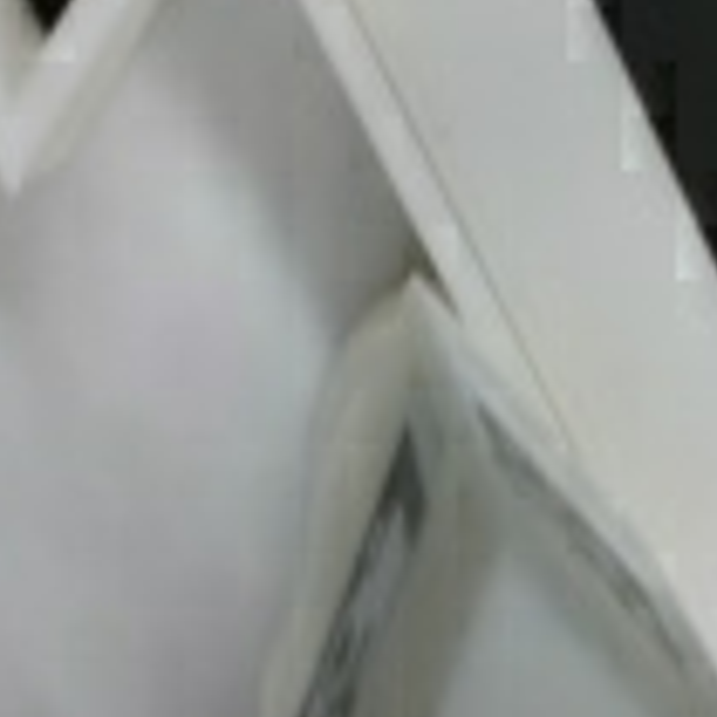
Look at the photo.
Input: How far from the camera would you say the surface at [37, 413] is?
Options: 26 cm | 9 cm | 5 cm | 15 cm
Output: 15 cm
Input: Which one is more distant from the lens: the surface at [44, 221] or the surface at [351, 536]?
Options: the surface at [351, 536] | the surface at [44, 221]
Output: the surface at [44, 221]
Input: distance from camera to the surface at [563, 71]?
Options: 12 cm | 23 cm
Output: 12 cm
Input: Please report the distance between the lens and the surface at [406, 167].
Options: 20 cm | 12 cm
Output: 12 cm
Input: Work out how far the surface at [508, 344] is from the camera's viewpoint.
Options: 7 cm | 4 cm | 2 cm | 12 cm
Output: 12 cm
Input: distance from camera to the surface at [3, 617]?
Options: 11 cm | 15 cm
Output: 15 cm
